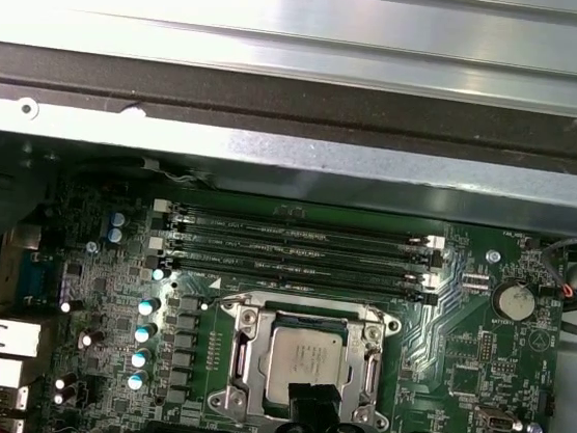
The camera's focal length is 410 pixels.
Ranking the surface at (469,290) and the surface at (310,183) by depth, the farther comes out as the surface at (469,290).
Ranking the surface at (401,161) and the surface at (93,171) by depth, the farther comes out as the surface at (93,171).
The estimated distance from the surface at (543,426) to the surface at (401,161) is 23 cm.
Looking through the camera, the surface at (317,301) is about 23 cm away.
